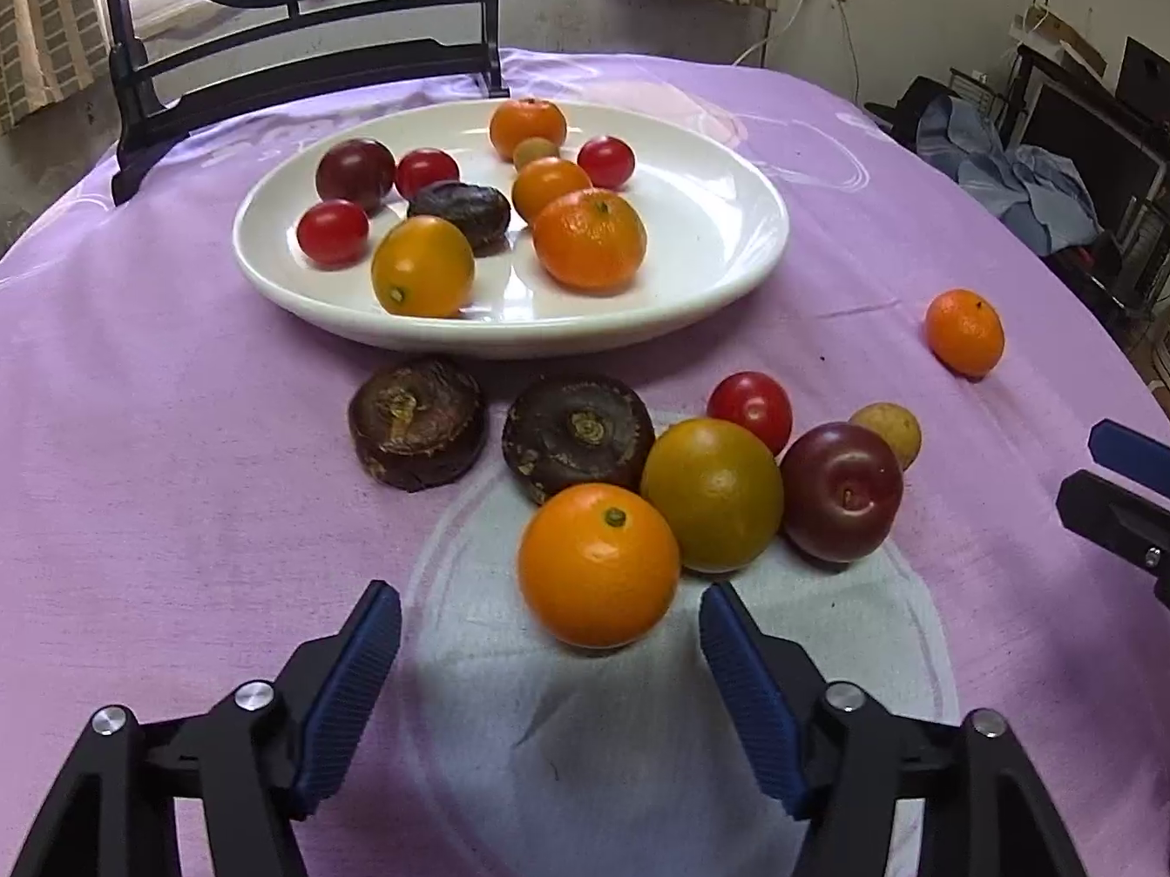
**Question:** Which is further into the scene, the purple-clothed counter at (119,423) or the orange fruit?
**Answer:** the purple-clothed counter

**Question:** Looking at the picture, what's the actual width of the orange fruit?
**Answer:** 1.4 inches

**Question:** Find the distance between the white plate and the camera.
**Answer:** 8.7 inches

